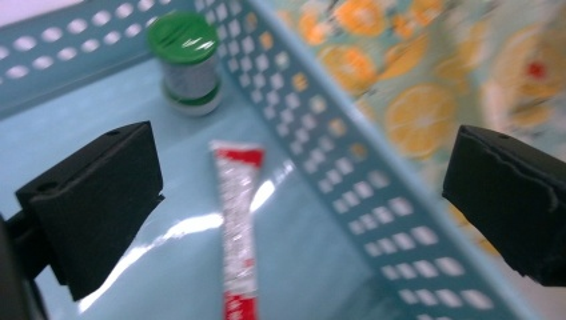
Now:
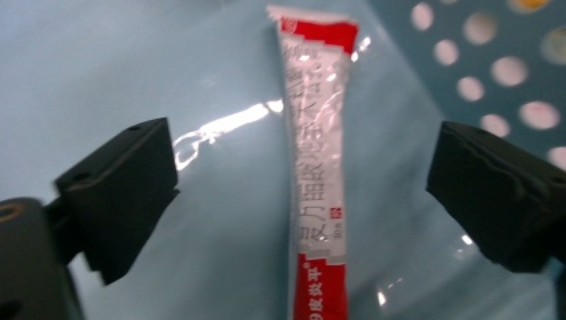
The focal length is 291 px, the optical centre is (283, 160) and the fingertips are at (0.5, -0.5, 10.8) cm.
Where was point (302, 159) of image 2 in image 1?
[228, 229]
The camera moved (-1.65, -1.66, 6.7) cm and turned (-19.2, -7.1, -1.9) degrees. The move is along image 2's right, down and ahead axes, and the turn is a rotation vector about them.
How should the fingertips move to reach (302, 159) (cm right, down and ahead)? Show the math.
In image 1: (228, 229)
Lens distortion: small
With the camera's turn undone = (228, 229) rotated by (19.2, 7.1, 1.9) degrees = (265, 129)
Parallax in x = 265 − 302 = -37 px
Pixels from centre = 265 − 283 = -18 px
Depth = (focal length × move right − pixels from centre × move ahead) / parallax = (291 × (-1.65) − (-18) × 6.7) / (-37) = (-480.15 − (-120.6)) / (-37) = -359.55 / (-37) = 9.7 cm
Right of the camera = (x − centre x) × depth / focal length = (302 − 283) × 9.7 / 291 = 0.6 cm
Down from the camera = (y − centre y) × depth / focal length = (159 − 160) × 9.7 / 291 = 0.0 cm
Offset = (right, down, depth) − fingertips = (0.6, 0.0, 9.7) − (0.5, -0.5, 10.8) = (0.1, 0.5, -1.1) cm
Would the fingertips close on that exact spot? yes
